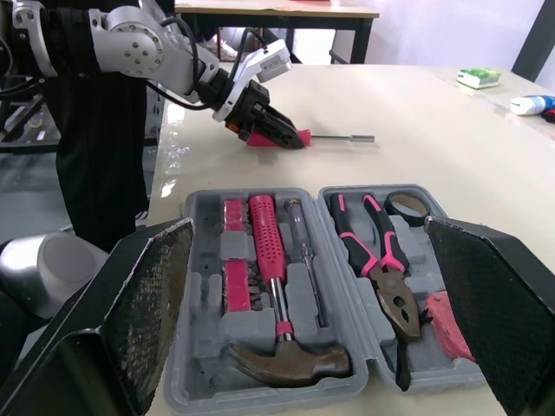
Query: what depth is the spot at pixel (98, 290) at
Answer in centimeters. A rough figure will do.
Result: Around 6 centimeters.
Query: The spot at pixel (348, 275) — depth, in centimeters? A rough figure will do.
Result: Around 26 centimeters.
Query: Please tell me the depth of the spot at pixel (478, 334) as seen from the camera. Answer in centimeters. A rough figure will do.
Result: Around 7 centimeters.
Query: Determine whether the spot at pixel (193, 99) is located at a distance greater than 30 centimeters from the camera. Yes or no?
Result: Yes.
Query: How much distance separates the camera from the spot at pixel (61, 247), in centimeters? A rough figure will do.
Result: Around 36 centimeters.
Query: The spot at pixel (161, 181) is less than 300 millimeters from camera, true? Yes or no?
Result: No.
